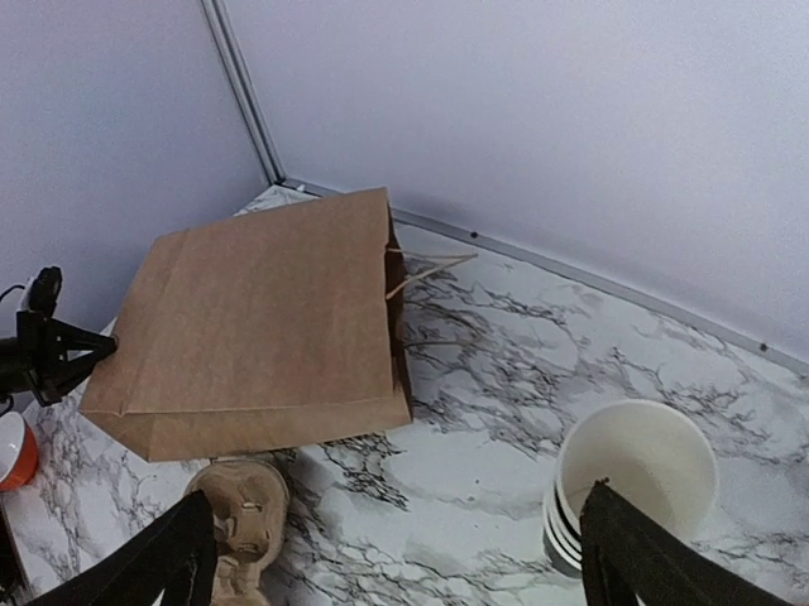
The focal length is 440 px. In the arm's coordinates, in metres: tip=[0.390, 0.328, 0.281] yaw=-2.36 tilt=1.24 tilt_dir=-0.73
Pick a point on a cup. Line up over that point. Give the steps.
Cup: at (638, 445)
Where the gripper would land: (454, 603)
Gap right in the image ~ 0.121 m
Gap up in the image ~ 0.062 m
Image right, in the arm's axes = (cos(yaw), sin(yaw)) = (cos(-2.36), sin(-2.36)) = (-0.710, -0.704)
Image up, in the arm's axes = (-sin(yaw), cos(yaw)) = (0.704, -0.710)
Move = gap right * image right + gap up * image up = 0.121 * (-0.710, -0.704) + 0.062 * (0.704, -0.710) = (-0.042, -0.129) m
Target = tip + move = (0.390, 0.328) + (-0.042, -0.129) = (0.348, 0.199) m
Distance to move = sqrt((-0.042)**2 + (-0.129)**2) = 0.136 m
Lined up already (within 0.02 m)? 0.136 >= 0.02, so no
